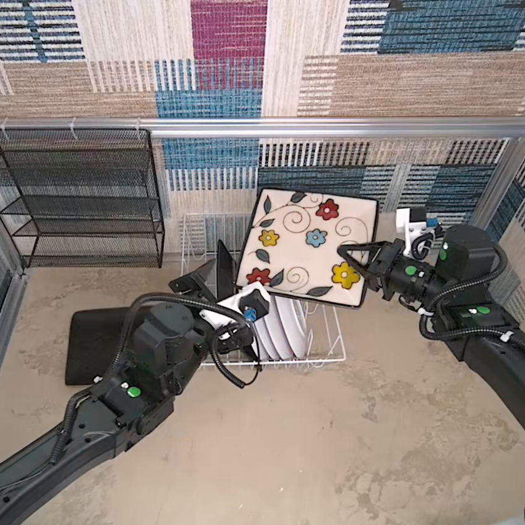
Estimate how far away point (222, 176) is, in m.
1.093
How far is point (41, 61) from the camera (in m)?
0.865
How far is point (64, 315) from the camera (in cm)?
111.1
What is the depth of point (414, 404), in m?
0.964
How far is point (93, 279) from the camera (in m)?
1.189
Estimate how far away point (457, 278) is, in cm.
62.6
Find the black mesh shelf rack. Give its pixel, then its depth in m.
(73, 197), 1.117 m
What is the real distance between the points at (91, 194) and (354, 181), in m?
0.628
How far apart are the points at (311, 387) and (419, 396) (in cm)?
22.2
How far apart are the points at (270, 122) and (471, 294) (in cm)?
55.8
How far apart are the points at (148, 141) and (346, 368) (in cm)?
63.7
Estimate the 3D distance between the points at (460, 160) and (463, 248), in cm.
56.8
